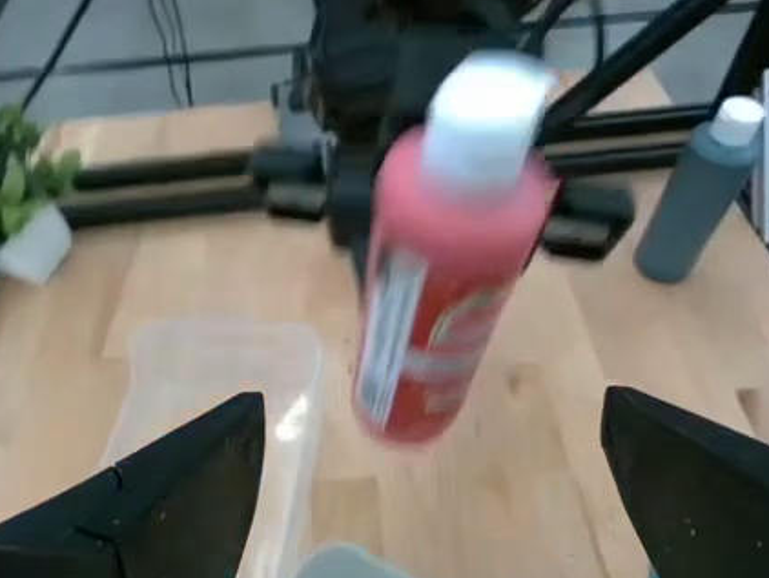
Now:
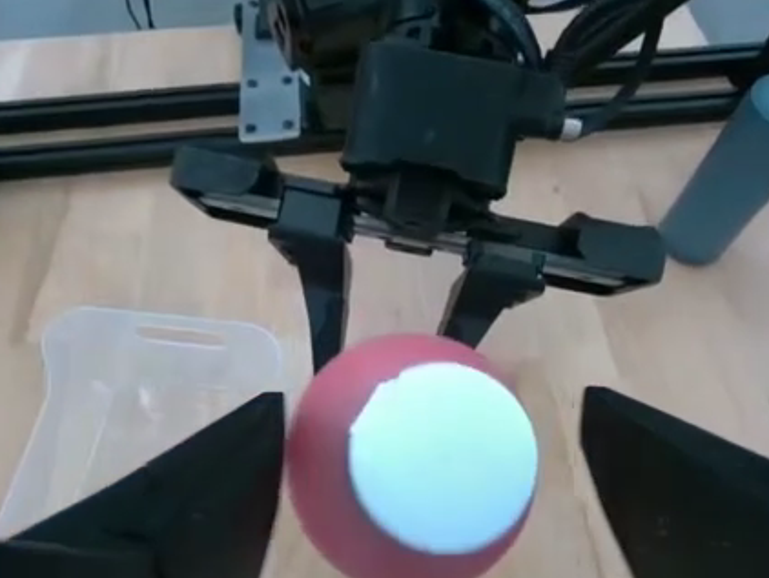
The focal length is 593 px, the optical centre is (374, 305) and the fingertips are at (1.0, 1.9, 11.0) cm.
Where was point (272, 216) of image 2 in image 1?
[319, 206]
